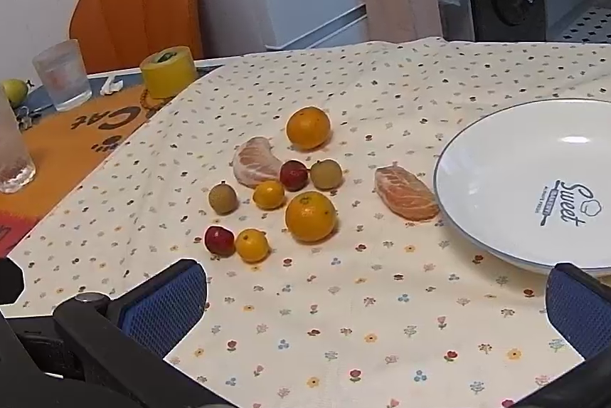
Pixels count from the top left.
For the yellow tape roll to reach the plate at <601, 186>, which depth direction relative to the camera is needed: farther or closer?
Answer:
closer
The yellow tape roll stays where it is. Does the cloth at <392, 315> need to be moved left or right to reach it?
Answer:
left
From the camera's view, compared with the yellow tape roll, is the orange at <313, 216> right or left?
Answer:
right
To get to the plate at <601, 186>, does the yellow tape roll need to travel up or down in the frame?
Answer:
down
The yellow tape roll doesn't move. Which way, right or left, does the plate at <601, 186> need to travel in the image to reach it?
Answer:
left
